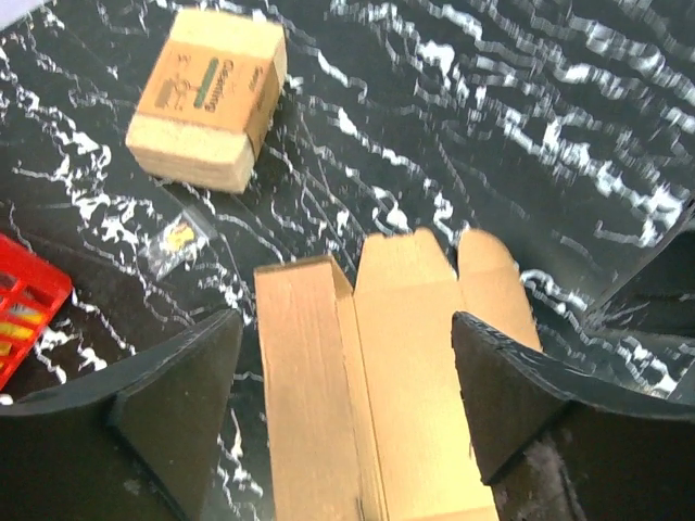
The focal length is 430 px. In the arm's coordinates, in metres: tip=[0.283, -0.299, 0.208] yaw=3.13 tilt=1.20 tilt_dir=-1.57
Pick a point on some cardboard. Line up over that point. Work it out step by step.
Cardboard: at (387, 328)
Where the gripper would land: (347, 356)
Offset right in the picture ~ 0.032 m
Offset up in the picture ~ 0.034 m
Picture right, in the arm's axes = (cos(yaw), sin(yaw)) = (cos(3.13), sin(3.13)) = (-1.000, 0.012)
Picture up, in the arm's axes = (-sin(yaw), cos(yaw)) = (-0.012, -1.000)
Move = offset right * picture right + offset up * picture up = 0.032 * (-1.000, 0.012) + 0.034 * (-0.012, -1.000) = (-0.032, -0.034) m
New position = tip + move = (0.283, -0.299) + (-0.032, -0.034) = (0.251, -0.333) m
Distance to move = sqrt((-0.032)**2 + (-0.034)**2) = 0.047 m
Already lined up (within 0.02 m)? 0.047 >= 0.02, so no
